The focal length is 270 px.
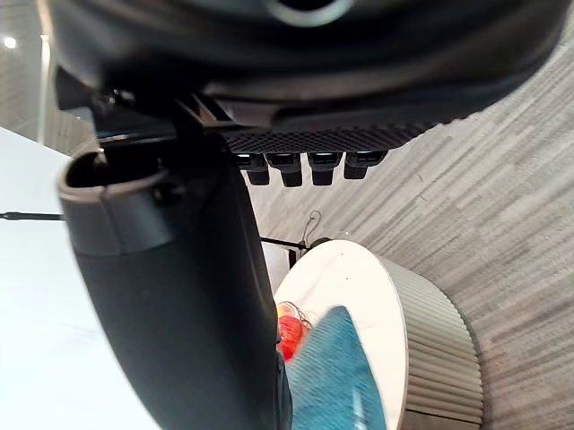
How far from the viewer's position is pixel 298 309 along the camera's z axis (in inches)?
28.33

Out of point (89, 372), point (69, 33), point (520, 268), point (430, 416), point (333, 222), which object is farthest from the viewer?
point (333, 222)

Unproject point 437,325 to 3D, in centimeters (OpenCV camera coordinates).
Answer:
(29.4, 21.8, 55.2)

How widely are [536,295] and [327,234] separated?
882mm

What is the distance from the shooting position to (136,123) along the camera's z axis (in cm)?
4.6

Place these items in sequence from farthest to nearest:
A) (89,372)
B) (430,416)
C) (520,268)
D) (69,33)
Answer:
(89,372) → (520,268) → (430,416) → (69,33)

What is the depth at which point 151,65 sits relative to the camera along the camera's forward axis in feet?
0.14

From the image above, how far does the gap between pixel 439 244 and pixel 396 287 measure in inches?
13.90

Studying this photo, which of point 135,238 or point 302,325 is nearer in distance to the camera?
point 135,238

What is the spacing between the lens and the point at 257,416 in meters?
0.07

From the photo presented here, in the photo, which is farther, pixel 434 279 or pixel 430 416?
pixel 434 279

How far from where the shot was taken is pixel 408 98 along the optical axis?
0.05 metres

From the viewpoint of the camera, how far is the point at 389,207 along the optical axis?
107.4 centimetres

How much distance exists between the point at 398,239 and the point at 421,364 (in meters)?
0.53

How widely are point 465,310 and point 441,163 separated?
0.51 m

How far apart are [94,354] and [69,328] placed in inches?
4.22

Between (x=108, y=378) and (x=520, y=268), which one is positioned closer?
(x=520, y=268)

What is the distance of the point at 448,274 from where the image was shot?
0.75 m

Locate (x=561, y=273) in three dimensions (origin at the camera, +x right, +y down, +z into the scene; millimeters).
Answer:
(552, 112, 547)

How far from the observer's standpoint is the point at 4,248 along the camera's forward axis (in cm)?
81.3

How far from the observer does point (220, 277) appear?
5.0 cm

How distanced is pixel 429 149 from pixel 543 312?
2.179ft

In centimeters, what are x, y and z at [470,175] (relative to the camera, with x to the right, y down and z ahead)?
(54.3, -13.5, 82.7)
